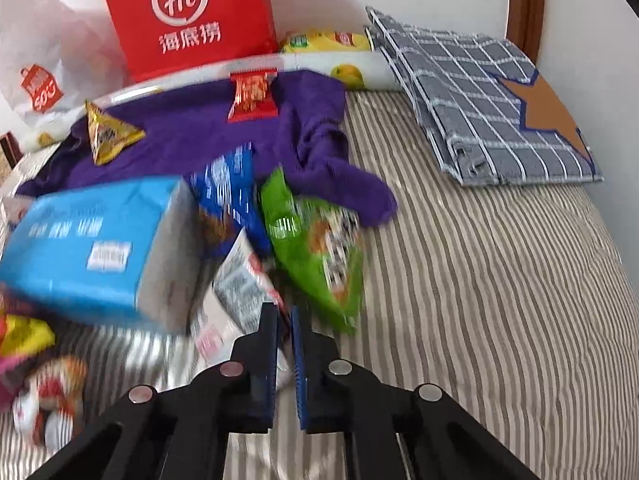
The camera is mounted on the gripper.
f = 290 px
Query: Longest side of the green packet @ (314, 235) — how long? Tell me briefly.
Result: 7.9 cm.
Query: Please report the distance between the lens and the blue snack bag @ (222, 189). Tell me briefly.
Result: Around 15.8 cm.
